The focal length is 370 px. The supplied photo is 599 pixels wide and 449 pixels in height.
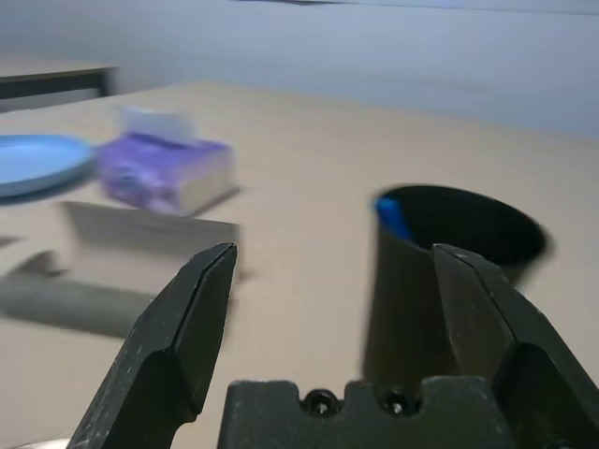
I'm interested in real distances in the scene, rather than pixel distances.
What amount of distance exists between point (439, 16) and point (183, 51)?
3.270ft

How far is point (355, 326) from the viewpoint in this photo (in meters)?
0.270

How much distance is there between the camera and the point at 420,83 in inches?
49.56

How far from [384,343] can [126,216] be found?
217 millimetres

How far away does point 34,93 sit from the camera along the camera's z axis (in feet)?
3.746

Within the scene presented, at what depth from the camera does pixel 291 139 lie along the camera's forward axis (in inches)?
26.99

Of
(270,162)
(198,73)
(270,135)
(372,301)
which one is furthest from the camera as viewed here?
(198,73)

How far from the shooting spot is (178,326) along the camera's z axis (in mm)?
81

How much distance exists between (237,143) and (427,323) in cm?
53.4

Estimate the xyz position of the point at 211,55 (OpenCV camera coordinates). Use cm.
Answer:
(-35.1, -68.1, 149.2)

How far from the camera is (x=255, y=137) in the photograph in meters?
0.687

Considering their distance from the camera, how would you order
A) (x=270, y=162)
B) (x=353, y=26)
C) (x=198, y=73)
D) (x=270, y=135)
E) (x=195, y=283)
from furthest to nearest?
1. (x=198, y=73)
2. (x=353, y=26)
3. (x=270, y=135)
4. (x=270, y=162)
5. (x=195, y=283)

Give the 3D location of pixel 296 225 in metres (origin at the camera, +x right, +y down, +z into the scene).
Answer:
(-0.001, 0.004, 0.399)

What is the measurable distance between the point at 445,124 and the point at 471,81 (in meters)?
0.412

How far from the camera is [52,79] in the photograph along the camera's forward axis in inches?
46.70

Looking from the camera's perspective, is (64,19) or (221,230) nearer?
(221,230)

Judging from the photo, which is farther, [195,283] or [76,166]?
[76,166]

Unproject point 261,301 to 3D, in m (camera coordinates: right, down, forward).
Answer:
(-0.028, 0.062, 0.286)

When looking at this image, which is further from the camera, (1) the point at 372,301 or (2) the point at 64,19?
(2) the point at 64,19

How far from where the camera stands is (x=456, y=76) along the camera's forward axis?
1211mm

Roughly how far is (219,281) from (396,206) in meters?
0.111

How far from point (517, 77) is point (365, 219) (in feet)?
3.472

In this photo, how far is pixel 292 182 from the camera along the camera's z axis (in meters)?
0.503
